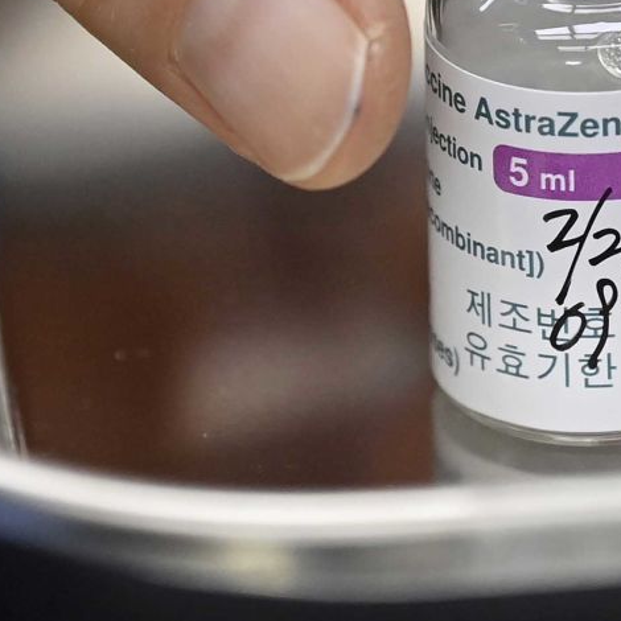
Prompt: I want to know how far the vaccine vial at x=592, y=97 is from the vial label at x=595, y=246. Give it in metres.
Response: 0.011 m

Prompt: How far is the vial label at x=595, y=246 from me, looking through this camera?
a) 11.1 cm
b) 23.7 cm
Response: b)

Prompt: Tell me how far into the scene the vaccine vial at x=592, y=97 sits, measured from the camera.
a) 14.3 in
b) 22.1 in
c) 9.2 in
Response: c)

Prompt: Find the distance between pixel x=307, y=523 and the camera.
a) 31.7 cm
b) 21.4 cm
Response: b)

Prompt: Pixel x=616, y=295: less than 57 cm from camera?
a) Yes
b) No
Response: a)

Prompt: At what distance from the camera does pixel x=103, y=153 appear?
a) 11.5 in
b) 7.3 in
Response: a)

